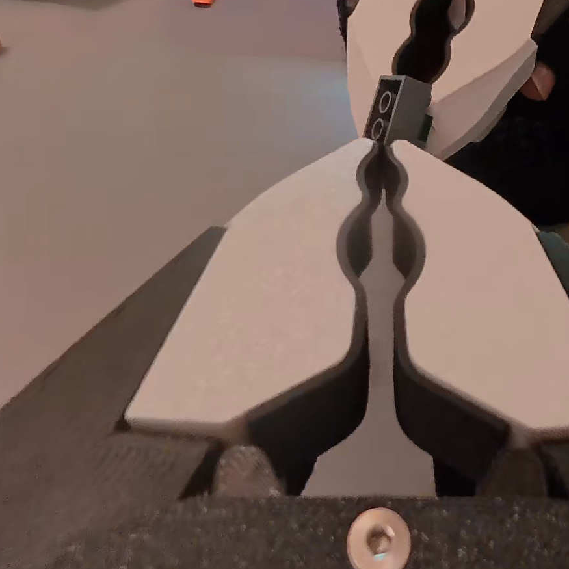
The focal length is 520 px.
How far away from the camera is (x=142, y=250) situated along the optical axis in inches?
10.61

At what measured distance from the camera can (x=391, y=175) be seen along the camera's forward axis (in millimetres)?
111

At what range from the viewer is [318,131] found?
0.34 meters

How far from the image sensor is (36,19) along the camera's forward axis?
0.43 m

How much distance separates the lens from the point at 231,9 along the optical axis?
46.6 cm

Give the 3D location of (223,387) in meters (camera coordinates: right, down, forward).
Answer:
(-0.007, 0.012, 0.073)

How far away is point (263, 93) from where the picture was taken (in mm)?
368

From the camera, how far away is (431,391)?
0.227 feet

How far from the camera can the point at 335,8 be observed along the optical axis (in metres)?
0.48

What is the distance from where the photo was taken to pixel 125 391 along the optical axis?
7.5 cm

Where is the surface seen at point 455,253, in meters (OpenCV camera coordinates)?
(0.030, -0.006, 0.087)
